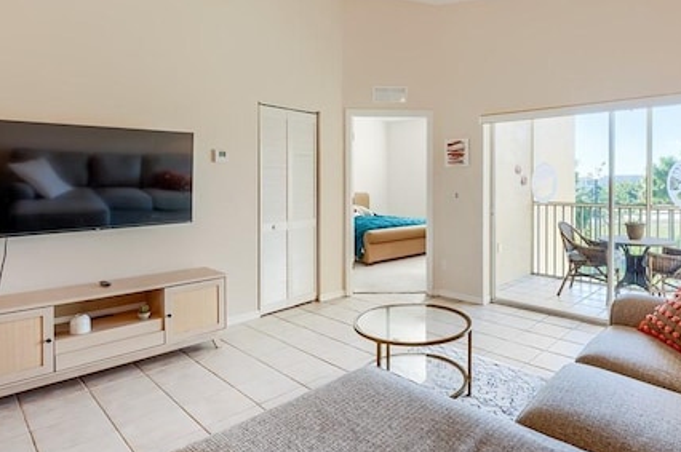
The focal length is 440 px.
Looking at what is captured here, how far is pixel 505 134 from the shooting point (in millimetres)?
4686

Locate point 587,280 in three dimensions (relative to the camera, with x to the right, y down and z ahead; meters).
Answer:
(2.91, 0.64, 4.81)

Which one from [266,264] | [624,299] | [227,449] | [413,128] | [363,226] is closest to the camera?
[227,449]

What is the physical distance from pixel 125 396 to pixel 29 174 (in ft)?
4.89

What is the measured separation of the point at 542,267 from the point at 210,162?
4131 mm

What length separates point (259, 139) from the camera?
426 centimetres

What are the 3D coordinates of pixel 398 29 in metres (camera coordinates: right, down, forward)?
(0.66, -2.18, 4.60)

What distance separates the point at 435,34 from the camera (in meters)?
4.51

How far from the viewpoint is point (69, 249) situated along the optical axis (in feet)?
11.1

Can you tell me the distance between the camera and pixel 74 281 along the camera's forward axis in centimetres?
341

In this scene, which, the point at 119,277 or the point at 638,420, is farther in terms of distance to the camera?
the point at 119,277

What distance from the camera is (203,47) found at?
382cm

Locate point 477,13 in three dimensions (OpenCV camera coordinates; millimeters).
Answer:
(1444, -2246, 4238)

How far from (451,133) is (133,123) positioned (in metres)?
2.96

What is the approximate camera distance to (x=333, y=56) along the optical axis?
4688 mm

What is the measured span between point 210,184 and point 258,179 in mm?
456

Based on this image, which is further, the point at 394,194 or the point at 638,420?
the point at 394,194

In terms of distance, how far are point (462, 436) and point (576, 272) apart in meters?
3.87

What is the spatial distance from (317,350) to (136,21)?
2.89 meters

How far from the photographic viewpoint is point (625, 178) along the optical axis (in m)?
3.91

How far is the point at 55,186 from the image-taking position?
3117mm

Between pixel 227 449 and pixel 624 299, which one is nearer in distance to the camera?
pixel 227 449

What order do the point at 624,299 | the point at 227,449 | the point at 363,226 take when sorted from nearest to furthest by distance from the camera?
the point at 227,449
the point at 624,299
the point at 363,226
